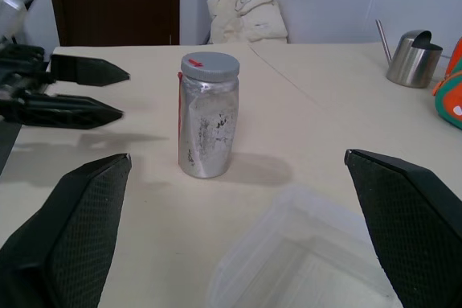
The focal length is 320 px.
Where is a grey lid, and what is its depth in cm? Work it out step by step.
Location: (206, 66)
Endpoints: (181, 66), (239, 66)
Size in pixels = 239 - 181 = 58 px
Real size ≈ 4.8 cm
Distance = focal length × real size / size in pixels = 320 × 4.8 / 58 = 26.5 cm
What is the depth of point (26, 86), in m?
0.254
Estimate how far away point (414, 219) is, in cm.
6.9
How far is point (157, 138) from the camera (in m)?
0.354
